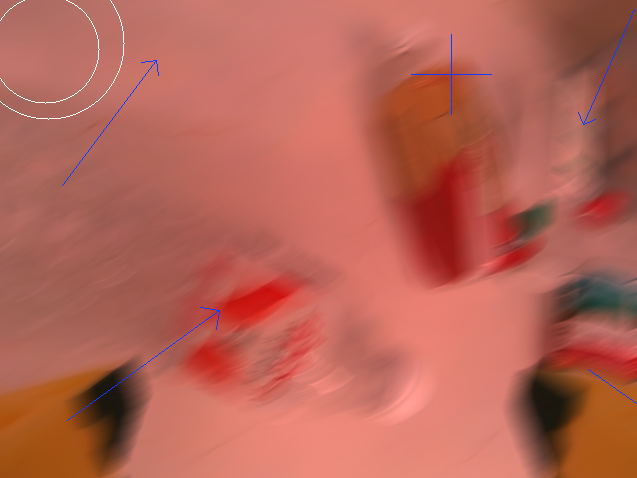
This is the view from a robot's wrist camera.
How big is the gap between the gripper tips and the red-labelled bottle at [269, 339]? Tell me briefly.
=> The red-labelled bottle at [269, 339] is 0.050 m away.
